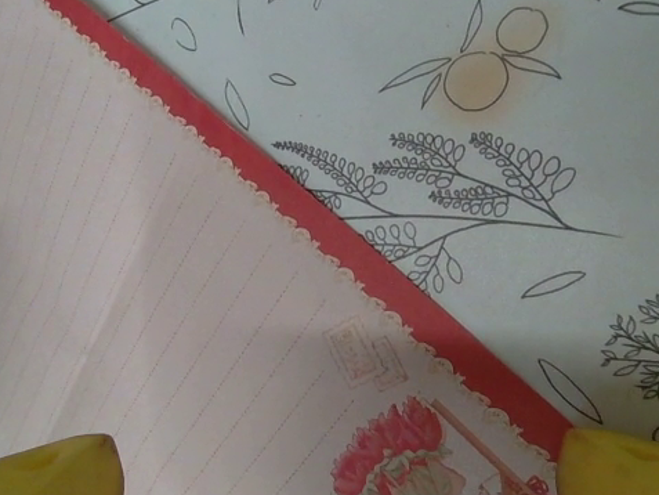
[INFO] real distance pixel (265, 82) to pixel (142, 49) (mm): 42
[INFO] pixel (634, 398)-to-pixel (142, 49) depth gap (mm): 53
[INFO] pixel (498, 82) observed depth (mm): 95
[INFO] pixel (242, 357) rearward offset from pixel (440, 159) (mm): 28
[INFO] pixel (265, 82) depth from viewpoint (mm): 121
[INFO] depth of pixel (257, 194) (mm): 123
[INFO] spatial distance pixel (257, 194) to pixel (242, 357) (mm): 39
